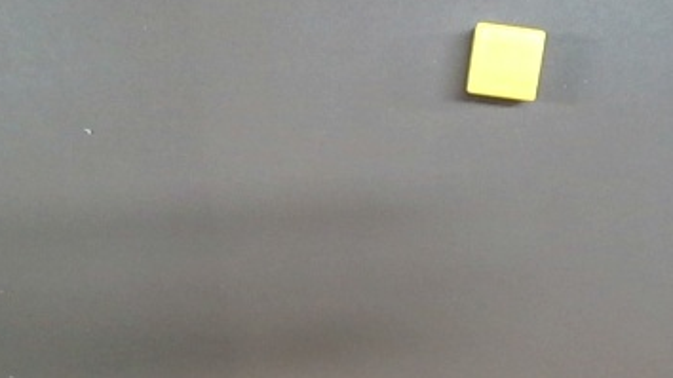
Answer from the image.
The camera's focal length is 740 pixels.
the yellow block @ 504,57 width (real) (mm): 49
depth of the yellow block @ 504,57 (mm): 531
